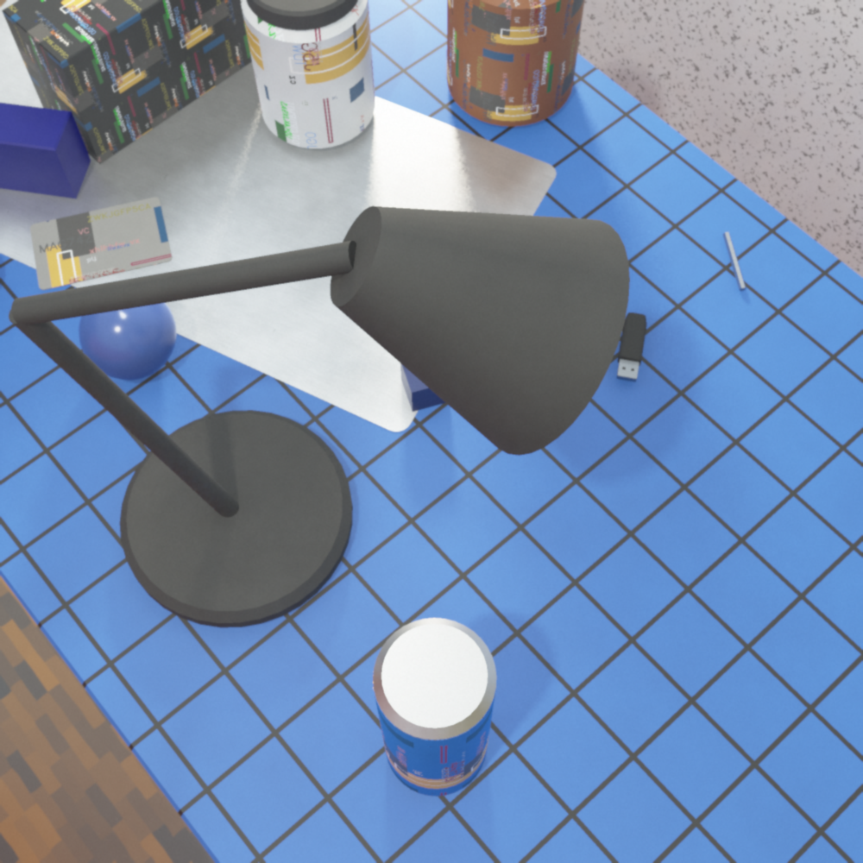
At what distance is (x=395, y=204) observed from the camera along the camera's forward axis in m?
0.786

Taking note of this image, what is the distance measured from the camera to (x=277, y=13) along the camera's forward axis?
2.307 feet

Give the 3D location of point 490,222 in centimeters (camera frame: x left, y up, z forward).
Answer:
(-2.2, 7.9, 44.6)

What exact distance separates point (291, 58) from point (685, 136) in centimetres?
57.5

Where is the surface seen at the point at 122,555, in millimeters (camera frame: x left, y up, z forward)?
(176, -70, 673)

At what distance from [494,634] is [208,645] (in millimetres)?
157

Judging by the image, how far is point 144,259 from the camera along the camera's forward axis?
0.766 metres

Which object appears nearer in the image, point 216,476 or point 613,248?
point 613,248

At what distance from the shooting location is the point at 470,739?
1.691ft

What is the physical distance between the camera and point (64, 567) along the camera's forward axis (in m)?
0.670

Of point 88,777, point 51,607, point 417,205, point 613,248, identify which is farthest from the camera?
point 88,777

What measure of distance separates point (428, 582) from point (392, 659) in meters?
0.159

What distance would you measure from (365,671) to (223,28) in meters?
0.447

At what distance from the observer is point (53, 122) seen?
755 millimetres

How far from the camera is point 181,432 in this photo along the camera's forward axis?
68.9 cm

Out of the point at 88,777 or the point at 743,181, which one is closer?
the point at 743,181

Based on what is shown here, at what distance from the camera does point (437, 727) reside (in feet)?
1.617
